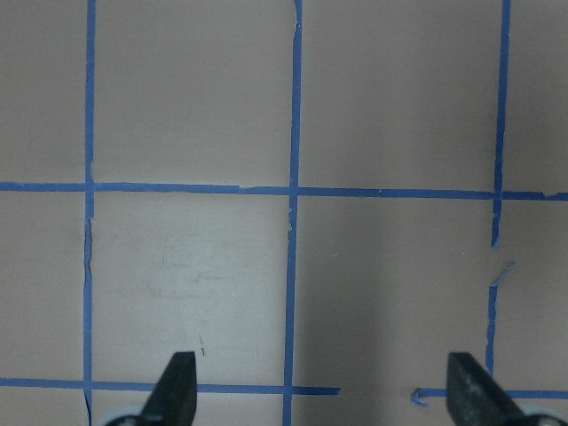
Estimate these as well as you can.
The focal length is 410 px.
**Question:** Tell me the distance between the camera and the spot at column 109, row 202. (in mm) Roughly is fine. Say it as you would aloud.
**Answer:** four hundred eighty-seven millimetres

**Question:** What depth would a depth sensor at the camera report for the spot at column 101, row 90 (mm)? Roughly is fine. Say it as you would aloud.
**Answer:** four hundred eighty-two millimetres

**Question:** How far is the spot at column 380, row 149 from where the picture was taken (mm)? Roughly is fine. Say it as you would aloud.
**Answer:** four hundred eighty-six millimetres

**Question:** How far from the camera would you say the spot at column 398, row 59 is (mm)? Roughly is fine. Say it as you would aloud.
**Answer:** four hundred eighty-two millimetres

**Question:** What is the depth value of the spot at column 28, row 390 (mm)? Roughly is fine. Say it as you would aloud.
**Answer:** four hundred ninety-five millimetres

